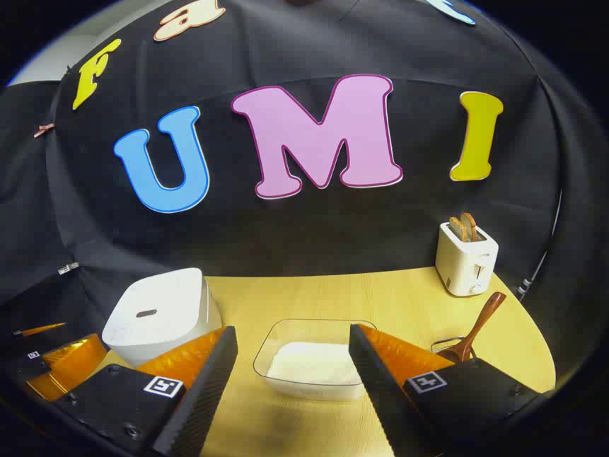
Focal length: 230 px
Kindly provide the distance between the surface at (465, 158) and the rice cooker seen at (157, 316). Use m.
0.857
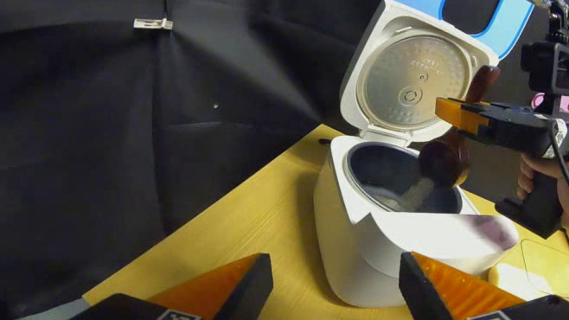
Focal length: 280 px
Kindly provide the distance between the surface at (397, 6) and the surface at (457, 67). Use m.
0.165
